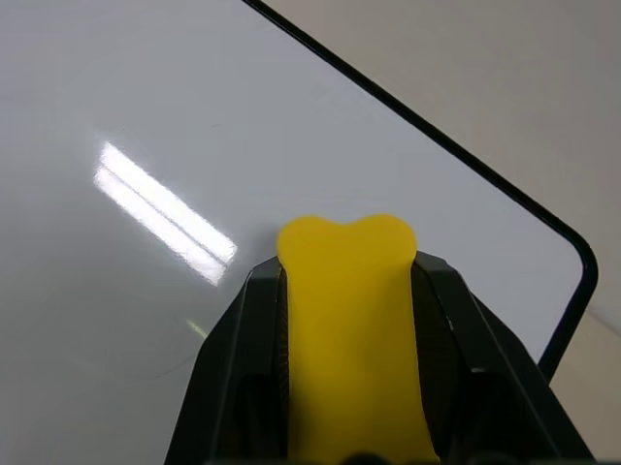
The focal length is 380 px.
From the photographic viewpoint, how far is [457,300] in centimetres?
7.3

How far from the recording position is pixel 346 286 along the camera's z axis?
87 mm

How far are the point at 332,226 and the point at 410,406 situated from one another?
4.2 centimetres

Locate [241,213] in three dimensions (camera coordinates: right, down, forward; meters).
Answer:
(-0.020, -0.006, 0.118)

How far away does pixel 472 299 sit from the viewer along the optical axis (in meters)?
0.073

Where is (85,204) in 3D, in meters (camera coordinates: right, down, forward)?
(-0.065, -0.008, 0.113)

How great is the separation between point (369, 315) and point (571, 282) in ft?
0.252

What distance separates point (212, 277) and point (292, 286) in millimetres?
34

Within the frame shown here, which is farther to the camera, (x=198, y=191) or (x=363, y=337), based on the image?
(x=198, y=191)

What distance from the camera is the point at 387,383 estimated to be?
78 millimetres

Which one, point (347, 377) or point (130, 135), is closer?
point (347, 377)

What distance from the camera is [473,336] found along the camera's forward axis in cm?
6.6

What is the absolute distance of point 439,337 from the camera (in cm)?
7.1

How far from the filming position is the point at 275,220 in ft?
0.389

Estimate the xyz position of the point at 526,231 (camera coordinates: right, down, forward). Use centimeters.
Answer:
(7.2, 0.0, 12.3)

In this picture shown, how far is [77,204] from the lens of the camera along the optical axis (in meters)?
0.113

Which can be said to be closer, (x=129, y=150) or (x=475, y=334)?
(x=475, y=334)

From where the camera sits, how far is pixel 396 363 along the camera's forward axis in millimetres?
80

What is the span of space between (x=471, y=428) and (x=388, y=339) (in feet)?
0.076

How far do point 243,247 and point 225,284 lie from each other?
12 mm

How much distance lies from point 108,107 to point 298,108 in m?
0.062
